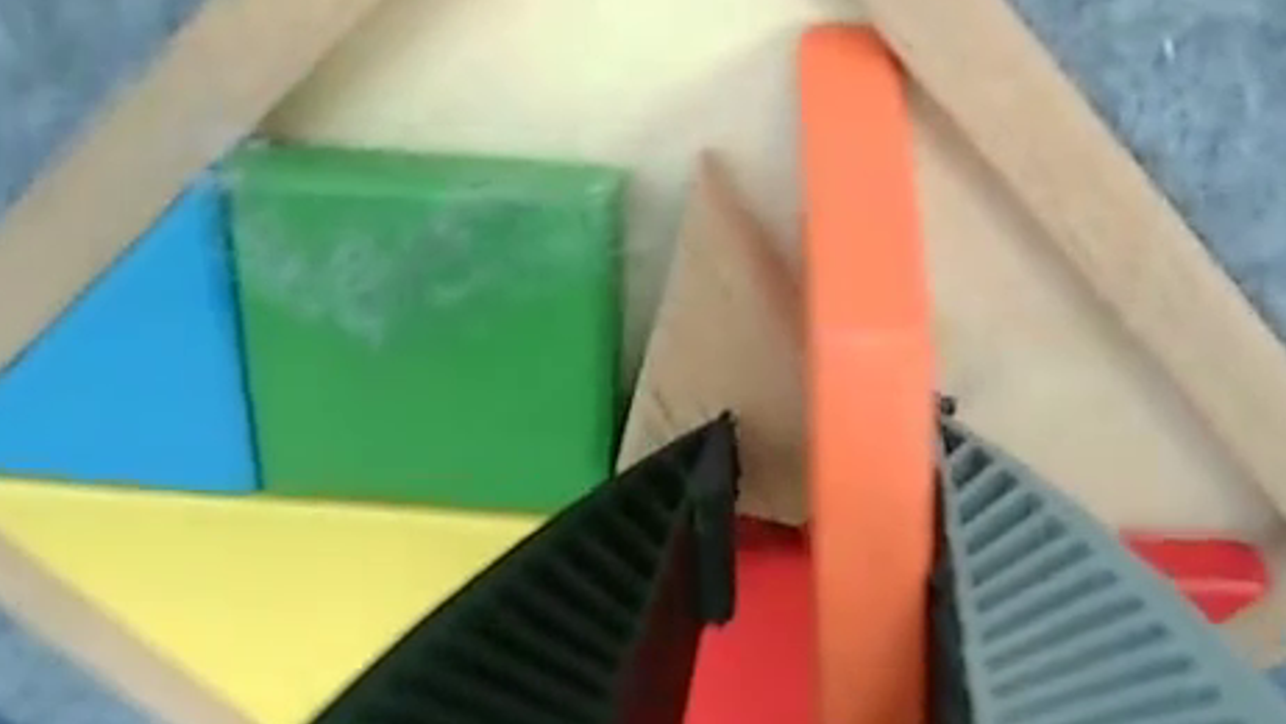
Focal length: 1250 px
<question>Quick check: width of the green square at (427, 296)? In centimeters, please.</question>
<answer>about 3.6 centimeters</answer>
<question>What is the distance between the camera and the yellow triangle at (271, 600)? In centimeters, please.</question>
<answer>about 13.3 centimeters</answer>
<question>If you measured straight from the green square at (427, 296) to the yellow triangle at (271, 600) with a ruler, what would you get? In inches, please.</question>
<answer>about 1.6 inches</answer>
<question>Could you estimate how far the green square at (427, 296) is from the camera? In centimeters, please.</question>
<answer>about 11.8 centimeters</answer>
